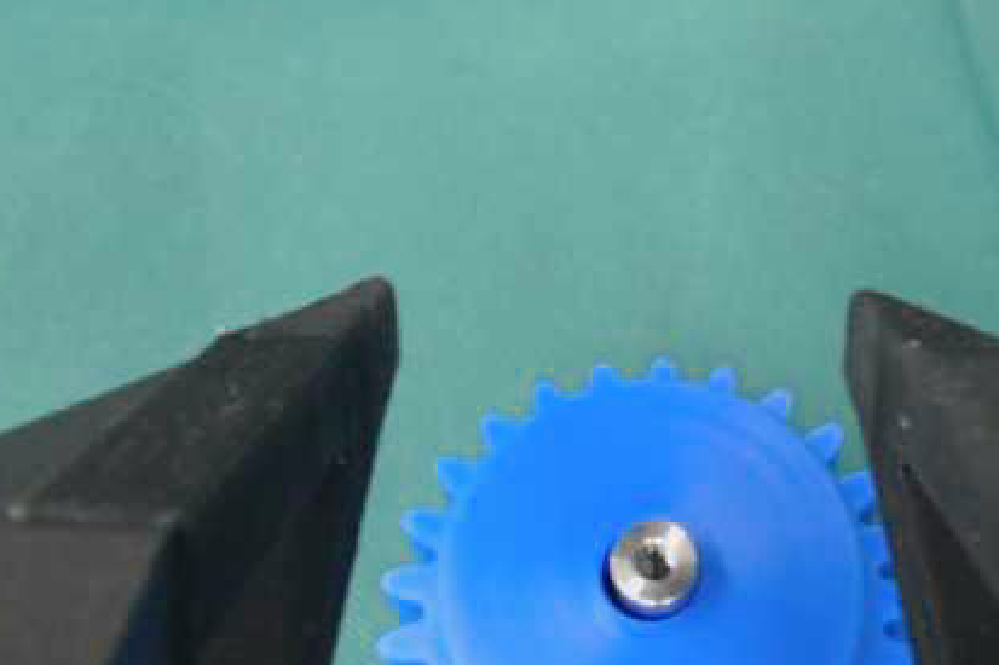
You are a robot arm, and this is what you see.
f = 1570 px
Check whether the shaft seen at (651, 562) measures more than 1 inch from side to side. no
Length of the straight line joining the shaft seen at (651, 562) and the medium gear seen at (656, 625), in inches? 0.3 inches
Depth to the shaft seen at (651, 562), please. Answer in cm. 21.3 centimeters
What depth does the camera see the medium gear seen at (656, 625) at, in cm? 21.0 centimeters
